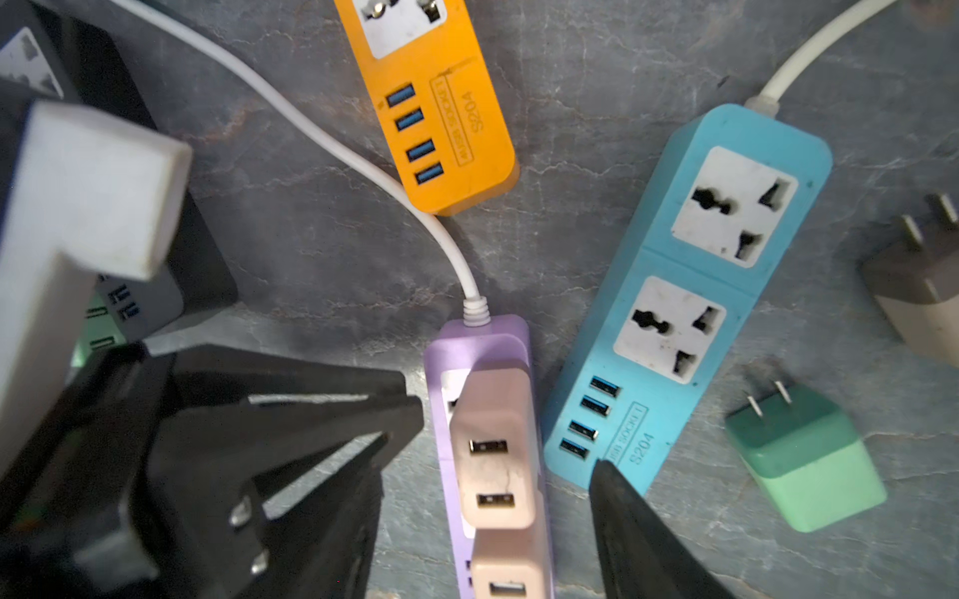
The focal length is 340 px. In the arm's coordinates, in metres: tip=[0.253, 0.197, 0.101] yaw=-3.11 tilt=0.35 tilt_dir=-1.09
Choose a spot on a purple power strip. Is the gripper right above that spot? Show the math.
Purple power strip: pixel (477, 337)
Going straight down, the gripper lands at: (487, 448)
Error right in the picture ~ -0.010 m
Error up in the picture ~ 0.021 m
Picture right, in the arm's axes = (cos(yaw), sin(yaw)) = (cos(-3.11), sin(-3.11)) = (-1.000, -0.032)
Picture up, in the arm's axes = (-sin(yaw), cos(yaw)) = (0.032, -1.000)
Move = error right * picture right + error up * picture up = -0.010 * (-1.000, -0.032) + 0.021 * (0.032, -1.000) = (0.011, -0.021) m
New position = tip + move = (0.253, 0.197) + (0.011, -0.021) = (0.264, 0.176) m
Length of the move = sqrt(0.011**2 + (-0.021)**2) = 0.024 m
Lined up (within 0.02 m)? 0.024 >= 0.02, so no
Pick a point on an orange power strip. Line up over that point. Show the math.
Orange power strip: pixel (446, 130)
Going straight down, the gripper lands at: (487, 448)
Error right in the picture ~ -0.023 m
Error up in the picture ~ 0.103 m
Picture right, in the arm's axes = (cos(yaw), sin(yaw)) = (cos(-3.11), sin(-3.11)) = (-1.000, -0.032)
Picture up, in the arm's axes = (-sin(yaw), cos(yaw)) = (0.032, -1.000)
Move = error right * picture right + error up * picture up = -0.023 * (-1.000, -0.032) + 0.103 * (0.032, -1.000) = (0.026, -0.102) m
New position = tip + move = (0.253, 0.197) + (0.026, -0.102) = (0.279, 0.095) m
Length of the move = sqrt(0.026**2 + (-0.102)**2) = 0.105 m
Already lined up (within 0.02 m)? 0.105 >= 0.02, so no
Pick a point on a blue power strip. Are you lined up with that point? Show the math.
Blue power strip: pixel (675, 290)
Going straight down, the gripper lands at: (487, 448)
Error right in the picture ~ 0.069 m
Error up in the picture ~ 0.043 m
Picture right, in the arm's axes = (cos(yaw), sin(yaw)) = (cos(-3.11), sin(-3.11)) = (-1.000, -0.032)
Picture up, in the arm's axes = (-sin(yaw), cos(yaw)) = (0.032, -1.000)
Move = error right * picture right + error up * picture up = 0.069 * (-1.000, -0.032) + 0.043 * (0.032, -1.000) = (-0.068, -0.045) m
New position = tip + move = (0.253, 0.197) + (-0.068, -0.045) = (0.185, 0.152) m
Length of the move = sqrt((-0.068)**2 + (-0.045)**2) = 0.082 m
Lined up (within 0.02 m)? 0.082 >= 0.02, so no
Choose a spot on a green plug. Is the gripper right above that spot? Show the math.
Green plug: pixel (809, 460)
Going straight down, the gripper lands at: (487, 448)
Error right in the picture ~ 0.130 m
Error up in the picture ~ -0.025 m
Picture right, in the arm's axes = (cos(yaw), sin(yaw)) = (cos(-3.11), sin(-3.11)) = (-1.000, -0.032)
Picture up, in the arm's axes = (-sin(yaw), cos(yaw)) = (0.032, -1.000)
Move = error right * picture right + error up * picture up = 0.130 * (-1.000, -0.032) + (-0.025) * (0.032, -1.000) = (-0.131, 0.021) m
New position = tip + move = (0.253, 0.197) + (-0.131, 0.021) = (0.122, 0.218) m
Length of the move = sqrt((-0.131)**2 + 0.021**2) = 0.133 m
Lined up (within 0.02 m)? 0.133 >= 0.02, so no
